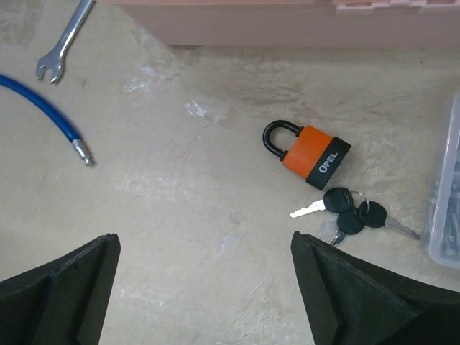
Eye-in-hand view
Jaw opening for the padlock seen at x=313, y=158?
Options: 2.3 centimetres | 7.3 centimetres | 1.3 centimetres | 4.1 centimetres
4.1 centimetres
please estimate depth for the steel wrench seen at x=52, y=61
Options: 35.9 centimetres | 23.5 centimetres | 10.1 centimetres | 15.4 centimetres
35.9 centimetres
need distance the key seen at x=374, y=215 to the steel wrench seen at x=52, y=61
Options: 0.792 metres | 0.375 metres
0.375 metres
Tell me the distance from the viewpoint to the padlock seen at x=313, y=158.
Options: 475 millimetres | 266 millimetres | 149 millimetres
266 millimetres
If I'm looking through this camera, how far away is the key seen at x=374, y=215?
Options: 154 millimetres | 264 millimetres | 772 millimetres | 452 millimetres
264 millimetres
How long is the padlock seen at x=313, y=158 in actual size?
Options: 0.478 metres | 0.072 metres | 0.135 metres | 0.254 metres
0.072 metres
